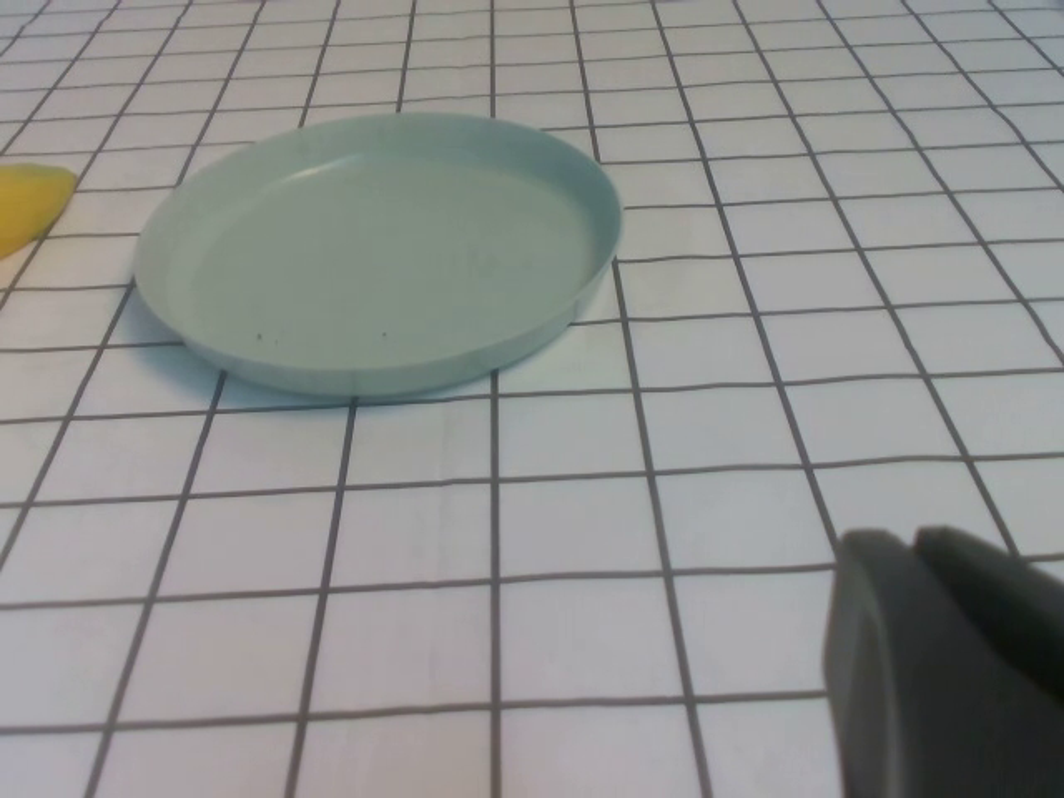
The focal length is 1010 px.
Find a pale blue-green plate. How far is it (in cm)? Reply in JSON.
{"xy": [379, 250], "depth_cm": 42.7}
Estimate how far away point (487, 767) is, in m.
0.255
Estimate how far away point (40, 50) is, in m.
0.599
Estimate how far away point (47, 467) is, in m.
0.341
